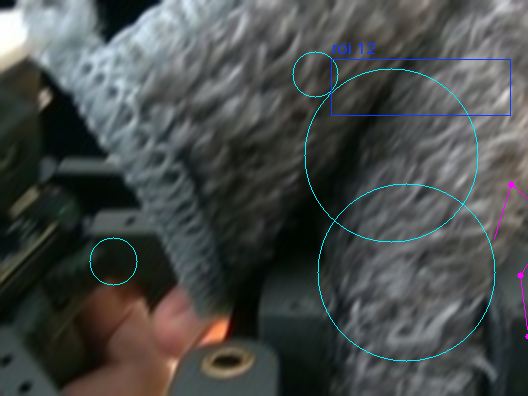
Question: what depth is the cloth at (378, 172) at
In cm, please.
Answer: Roughly 8.1 centimeters

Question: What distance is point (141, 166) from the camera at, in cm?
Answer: Roughly 7.7 centimeters

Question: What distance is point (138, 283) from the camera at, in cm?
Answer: Roughly 19.1 centimeters

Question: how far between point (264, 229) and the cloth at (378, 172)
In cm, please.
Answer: Roughly 1.7 centimeters

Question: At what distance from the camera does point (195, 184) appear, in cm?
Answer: Roughly 7.9 centimeters

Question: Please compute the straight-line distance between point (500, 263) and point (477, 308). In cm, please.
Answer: Roughly 0.8 centimeters

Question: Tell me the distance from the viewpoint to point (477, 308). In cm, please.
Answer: Roughly 7.6 centimeters

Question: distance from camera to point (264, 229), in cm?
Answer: Roughly 8.6 centimeters

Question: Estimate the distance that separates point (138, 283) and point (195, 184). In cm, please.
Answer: Roughly 11.9 centimeters

